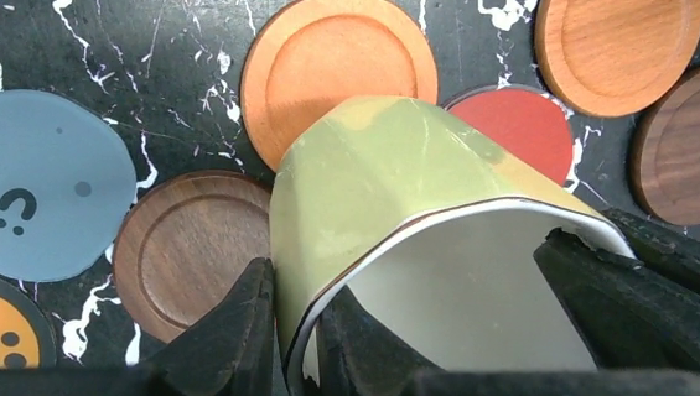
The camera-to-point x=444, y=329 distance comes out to 17 cm.
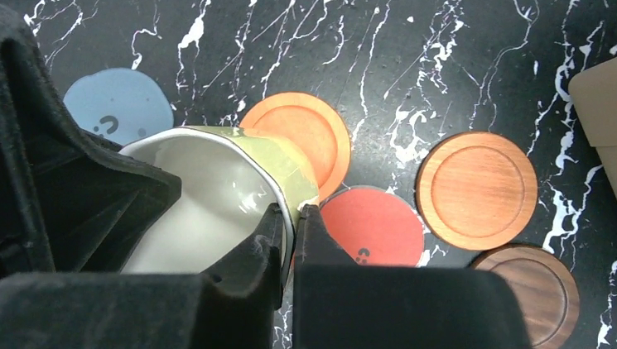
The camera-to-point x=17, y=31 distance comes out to 7 cm.
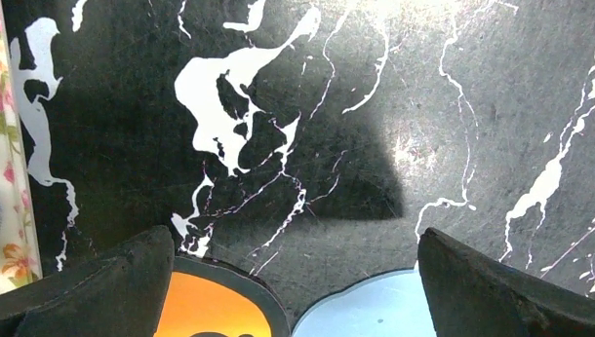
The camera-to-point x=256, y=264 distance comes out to 16 cm.
